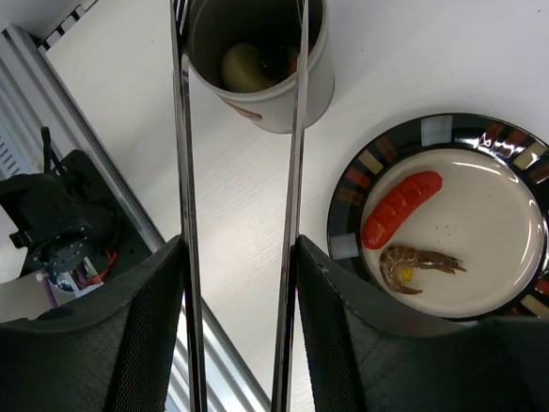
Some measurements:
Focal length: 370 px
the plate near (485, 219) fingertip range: 0.30 m
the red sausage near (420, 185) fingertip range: 0.25 m
